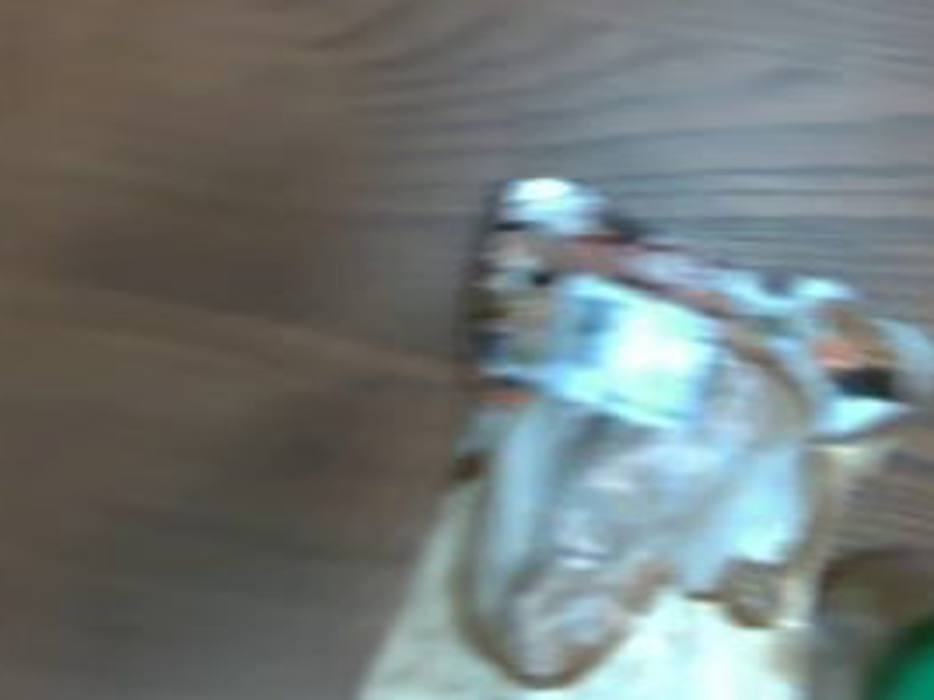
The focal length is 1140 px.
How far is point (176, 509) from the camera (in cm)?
39.8
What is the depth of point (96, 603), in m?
0.397
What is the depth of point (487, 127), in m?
0.400
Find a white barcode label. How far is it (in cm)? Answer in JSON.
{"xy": [634, 351], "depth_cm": 36.8}
